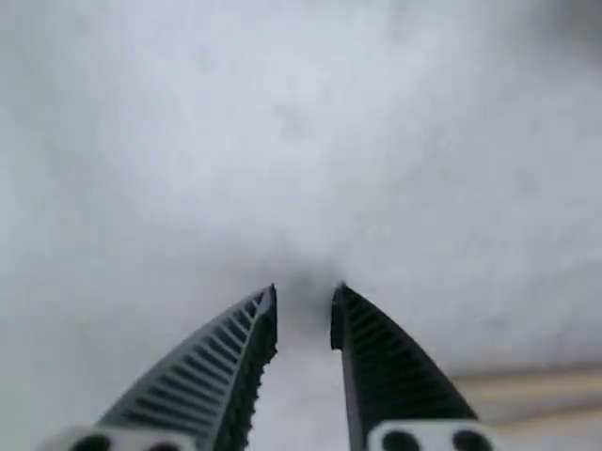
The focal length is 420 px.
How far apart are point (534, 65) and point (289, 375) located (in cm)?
12.8

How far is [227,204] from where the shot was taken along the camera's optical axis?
0.474 ft

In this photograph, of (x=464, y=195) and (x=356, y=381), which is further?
(x=464, y=195)

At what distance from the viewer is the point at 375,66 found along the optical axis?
13.2 centimetres

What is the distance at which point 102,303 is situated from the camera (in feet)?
0.512

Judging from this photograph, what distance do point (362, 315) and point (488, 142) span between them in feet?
0.218

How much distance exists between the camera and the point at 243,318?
4.62 inches

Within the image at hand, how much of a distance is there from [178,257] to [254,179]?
0.129 ft

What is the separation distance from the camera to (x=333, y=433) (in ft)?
0.512

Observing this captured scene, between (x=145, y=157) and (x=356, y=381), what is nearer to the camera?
(x=356, y=381)

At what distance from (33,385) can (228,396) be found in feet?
0.391

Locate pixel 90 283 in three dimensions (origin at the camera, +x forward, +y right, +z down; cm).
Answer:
(15.5, -7.6, 2.1)

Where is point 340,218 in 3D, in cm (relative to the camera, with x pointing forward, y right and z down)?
(14.1, 1.3, -0.2)

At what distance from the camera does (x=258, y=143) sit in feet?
0.459

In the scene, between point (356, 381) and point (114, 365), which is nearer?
point (356, 381)

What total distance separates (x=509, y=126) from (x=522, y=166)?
1.3 cm

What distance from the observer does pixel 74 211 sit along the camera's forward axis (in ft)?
0.495

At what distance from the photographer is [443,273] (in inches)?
5.53

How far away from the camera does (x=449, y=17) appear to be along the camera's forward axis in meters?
0.127

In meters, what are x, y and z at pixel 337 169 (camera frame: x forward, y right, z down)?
(0.138, 0.012, -0.018)

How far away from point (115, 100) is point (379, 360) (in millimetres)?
117
